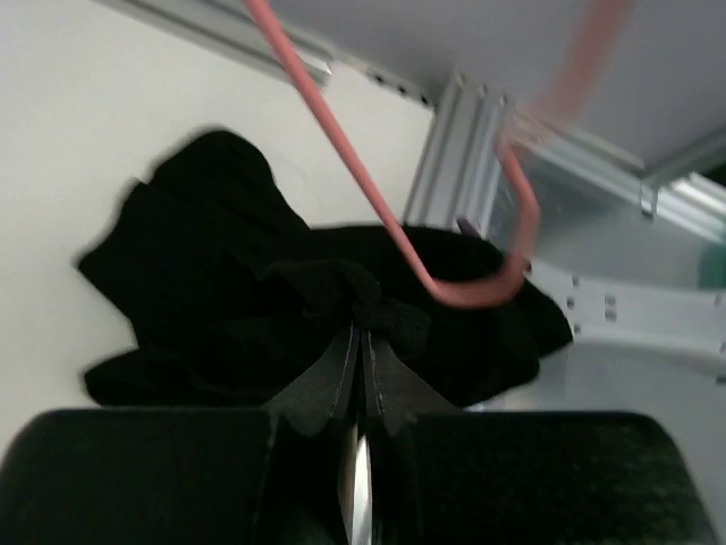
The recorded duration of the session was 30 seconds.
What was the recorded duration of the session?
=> The recorded duration of the session was 30 seconds.
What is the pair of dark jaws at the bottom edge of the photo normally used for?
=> The jaws are normally used for gripping and holding objects.
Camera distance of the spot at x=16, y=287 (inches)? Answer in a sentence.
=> In this image, the depth of the spot at x=16, y=287 is roughly 13.7 inches.
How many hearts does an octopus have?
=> Three hearts
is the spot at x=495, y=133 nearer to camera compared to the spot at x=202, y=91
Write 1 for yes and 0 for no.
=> 0
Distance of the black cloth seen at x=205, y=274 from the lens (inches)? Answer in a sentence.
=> The picture puts the black cloth seen at x=205, y=274 at a depth of 14.7 inches.
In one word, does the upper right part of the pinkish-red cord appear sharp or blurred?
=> Blurred
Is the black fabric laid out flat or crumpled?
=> The black fabric is crumpled.
